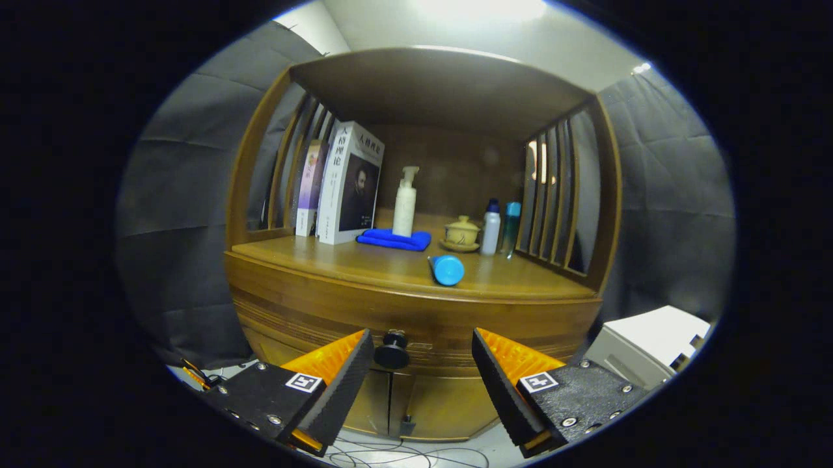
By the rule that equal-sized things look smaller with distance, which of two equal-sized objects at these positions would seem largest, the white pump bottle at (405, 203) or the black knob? the black knob
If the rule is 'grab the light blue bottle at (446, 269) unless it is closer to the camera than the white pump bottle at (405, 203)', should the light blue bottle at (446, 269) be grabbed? no
